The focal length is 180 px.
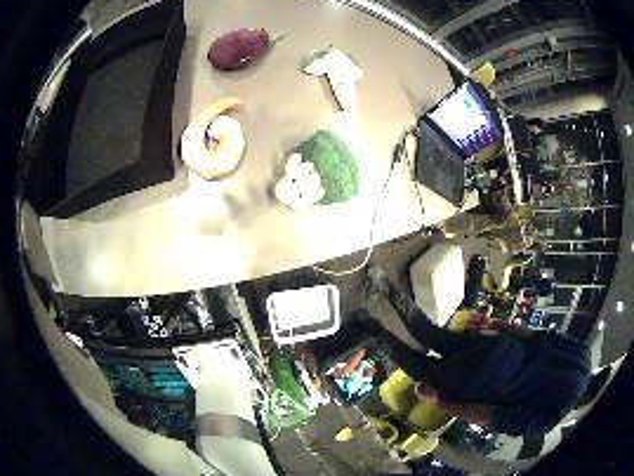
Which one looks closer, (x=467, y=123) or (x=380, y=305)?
(x=467, y=123)

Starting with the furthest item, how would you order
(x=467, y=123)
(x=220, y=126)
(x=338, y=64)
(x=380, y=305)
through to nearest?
(x=380, y=305), (x=467, y=123), (x=338, y=64), (x=220, y=126)

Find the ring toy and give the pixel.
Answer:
(213, 140)

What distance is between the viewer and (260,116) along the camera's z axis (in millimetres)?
313

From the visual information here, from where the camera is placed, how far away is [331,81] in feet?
1.097

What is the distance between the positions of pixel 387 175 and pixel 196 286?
1.750ft

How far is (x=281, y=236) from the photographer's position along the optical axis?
36.4 centimetres

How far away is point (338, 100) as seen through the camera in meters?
0.358

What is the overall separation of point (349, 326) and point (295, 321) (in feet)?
1.595

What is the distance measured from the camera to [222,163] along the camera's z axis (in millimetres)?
271

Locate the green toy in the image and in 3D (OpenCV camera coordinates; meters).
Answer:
[319, 170], at (0.003, -0.123, 0.311)

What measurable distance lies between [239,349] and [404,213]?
0.531 m

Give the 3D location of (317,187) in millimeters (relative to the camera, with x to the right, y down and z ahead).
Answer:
(-1, -94, 320)

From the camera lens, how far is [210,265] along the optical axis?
31.9cm

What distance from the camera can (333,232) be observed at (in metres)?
0.407

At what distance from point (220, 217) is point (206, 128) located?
17.3cm

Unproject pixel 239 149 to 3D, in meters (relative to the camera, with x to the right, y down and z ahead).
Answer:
(-0.144, -0.153, 0.282)

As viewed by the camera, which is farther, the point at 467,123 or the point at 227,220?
the point at 467,123

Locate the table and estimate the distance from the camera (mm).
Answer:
(291, 90), 325 mm

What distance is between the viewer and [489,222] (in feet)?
3.390
